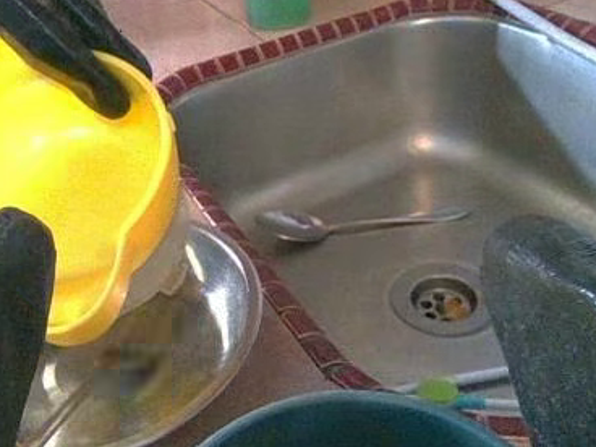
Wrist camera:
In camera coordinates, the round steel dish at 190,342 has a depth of 0.295 m.
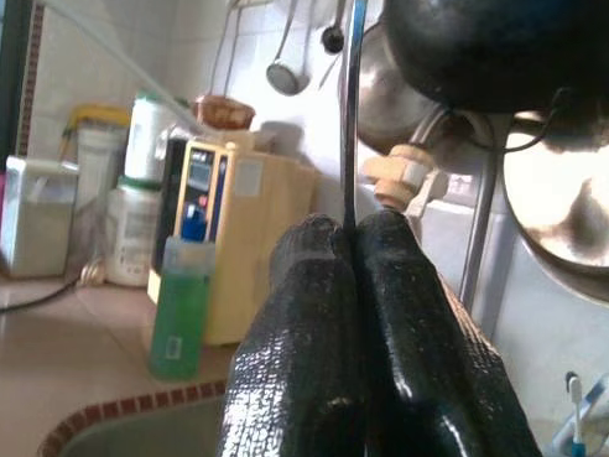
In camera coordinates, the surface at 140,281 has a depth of 0.918 m.
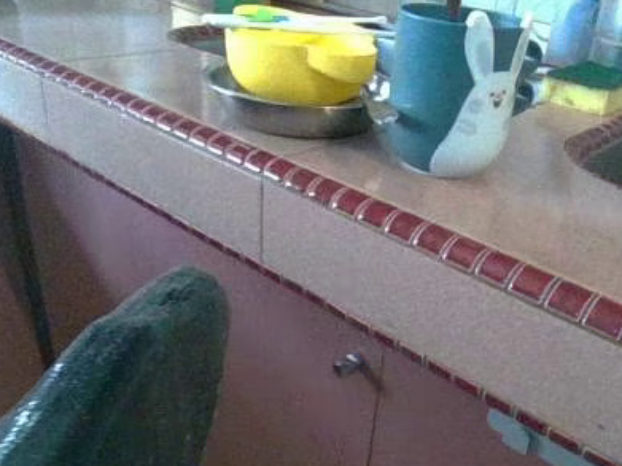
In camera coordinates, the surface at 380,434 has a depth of 0.508 m.
